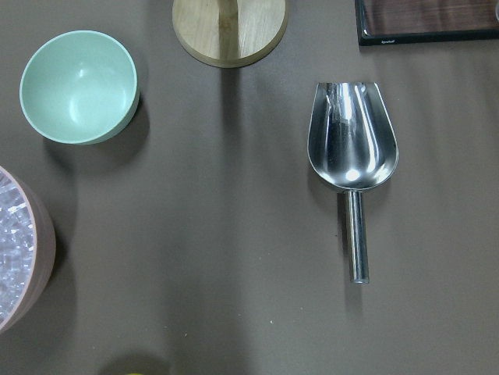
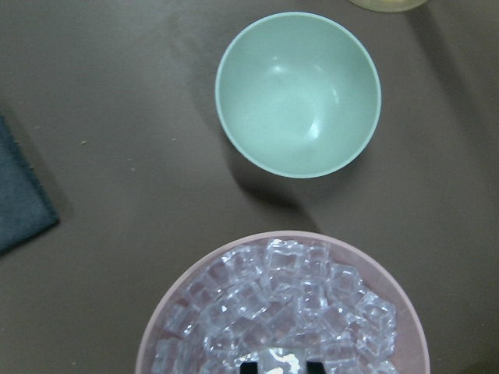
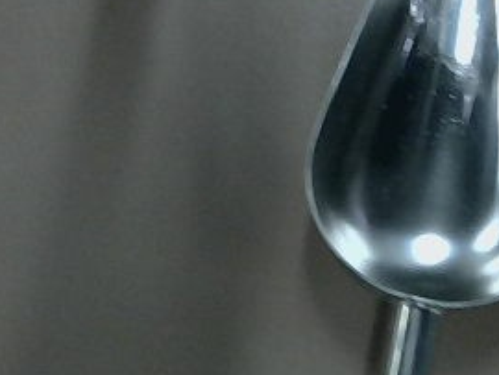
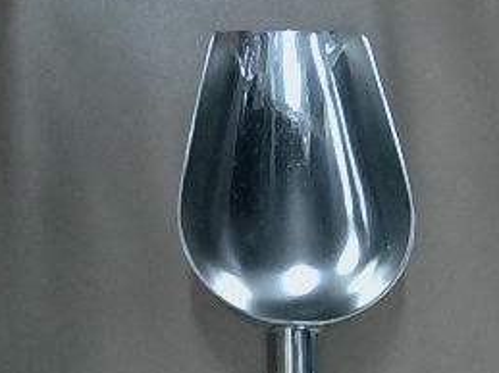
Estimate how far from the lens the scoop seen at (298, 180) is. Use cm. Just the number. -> 38.3
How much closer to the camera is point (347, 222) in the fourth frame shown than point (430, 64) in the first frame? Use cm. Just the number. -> 7.5
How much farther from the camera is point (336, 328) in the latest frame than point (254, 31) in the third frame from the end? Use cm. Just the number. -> 10.5
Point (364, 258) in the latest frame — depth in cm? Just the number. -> 36.5
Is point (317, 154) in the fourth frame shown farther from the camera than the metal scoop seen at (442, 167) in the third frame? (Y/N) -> Y
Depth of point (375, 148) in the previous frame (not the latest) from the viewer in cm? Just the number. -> 31.5
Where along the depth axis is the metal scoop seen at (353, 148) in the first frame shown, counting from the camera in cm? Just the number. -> 40.3
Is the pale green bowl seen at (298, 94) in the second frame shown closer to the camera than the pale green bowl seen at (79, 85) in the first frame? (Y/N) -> Y
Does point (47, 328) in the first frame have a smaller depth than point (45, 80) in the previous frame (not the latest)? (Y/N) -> N
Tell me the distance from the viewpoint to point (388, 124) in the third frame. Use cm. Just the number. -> 31.8
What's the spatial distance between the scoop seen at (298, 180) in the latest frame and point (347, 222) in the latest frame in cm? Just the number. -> 2.9
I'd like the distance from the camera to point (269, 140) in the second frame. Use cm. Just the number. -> 33.3
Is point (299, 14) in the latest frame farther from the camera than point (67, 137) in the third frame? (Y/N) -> Y
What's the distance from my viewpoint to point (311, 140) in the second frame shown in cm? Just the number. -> 33.9
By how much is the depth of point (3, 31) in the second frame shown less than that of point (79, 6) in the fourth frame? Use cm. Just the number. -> 9.9
